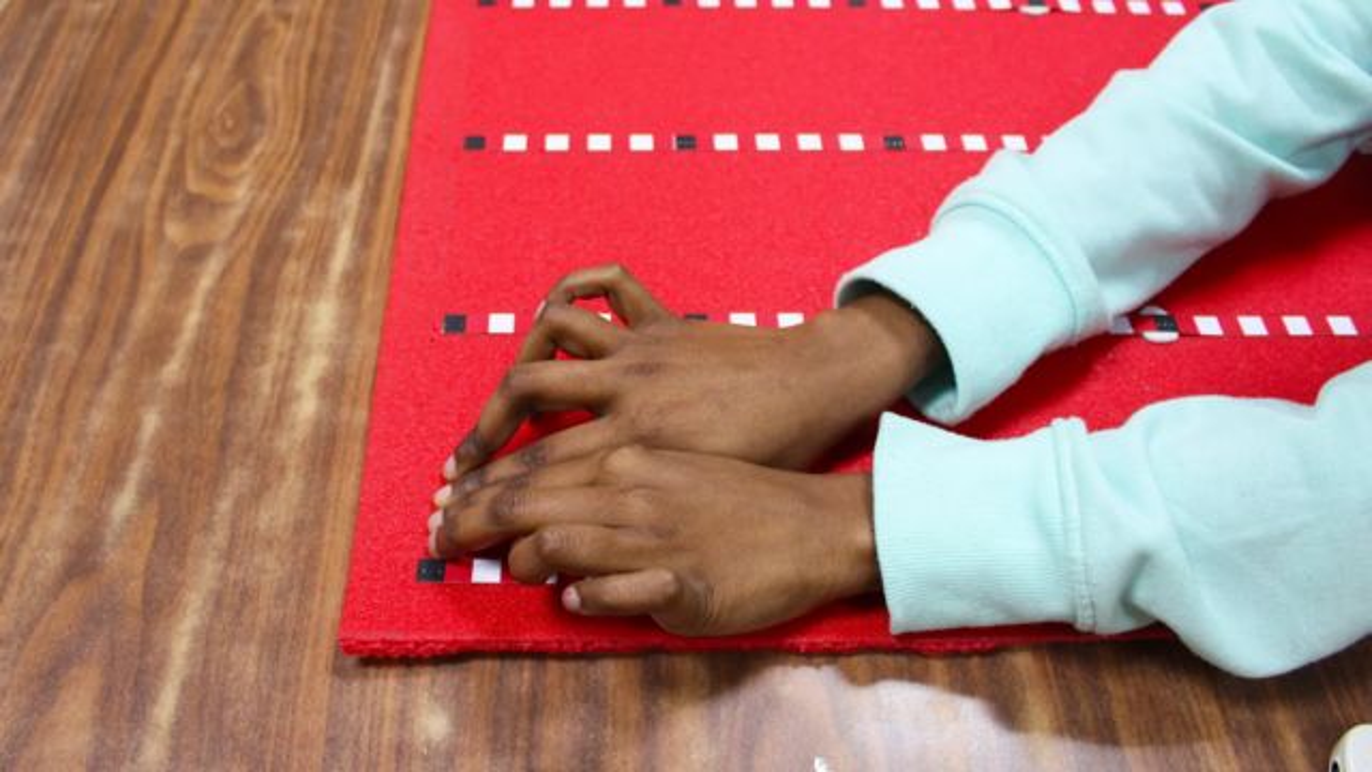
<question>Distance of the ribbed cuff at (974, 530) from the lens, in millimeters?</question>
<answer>Its depth is about 494mm.</answer>
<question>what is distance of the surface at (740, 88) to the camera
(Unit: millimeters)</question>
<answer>Looks like 690mm.</answer>
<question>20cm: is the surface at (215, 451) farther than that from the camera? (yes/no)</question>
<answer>Yes.</answer>
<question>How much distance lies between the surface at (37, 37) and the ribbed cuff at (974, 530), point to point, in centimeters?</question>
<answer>54.9cm or so.</answer>
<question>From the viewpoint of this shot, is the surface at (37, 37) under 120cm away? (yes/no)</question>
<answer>Yes.</answer>
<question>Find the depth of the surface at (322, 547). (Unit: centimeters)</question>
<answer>Approximately 53.6cm.</answer>
